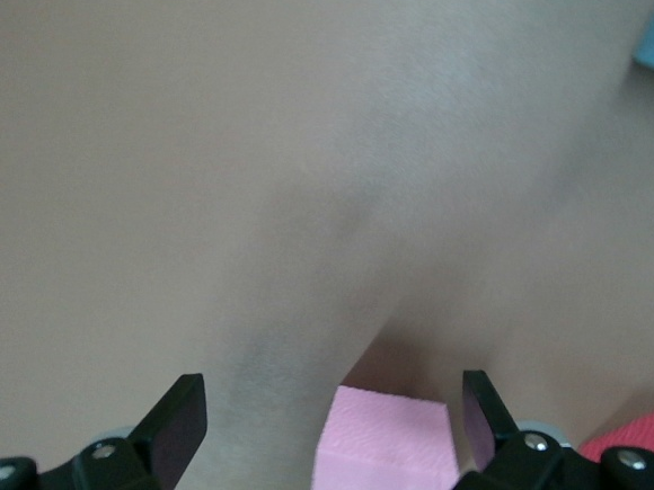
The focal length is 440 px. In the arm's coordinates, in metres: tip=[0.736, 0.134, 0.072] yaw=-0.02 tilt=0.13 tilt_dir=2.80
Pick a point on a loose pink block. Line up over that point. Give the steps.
Loose pink block: pixel (378, 439)
Going straight down, the gripper lands at: (358, 320)
Offset right in the picture ≈ 0.013 m
Offset up in the picture ≈ -0.045 m
Picture right, in the arm's axes = (cos(yaw), sin(yaw)) = (cos(-0.02), sin(-0.02)) = (1.000, -0.020)
Picture up, in the arm's axes = (-sin(yaw), cos(yaw)) = (0.020, 1.000)
Move = offset right * picture right + offset up * picture up = 0.013 * (1.000, -0.020) + (-0.045) * (0.020, 1.000) = (0.012, -0.045) m
New position = tip + move = (0.736, 0.134) + (0.012, -0.045) = (0.748, 0.089) m
Length of the move = sqrt(0.012^2 + (-0.045)^2) = 0.047 m
Lined up before moving (within 0.02 m)? 0.047 >= 0.02, so no
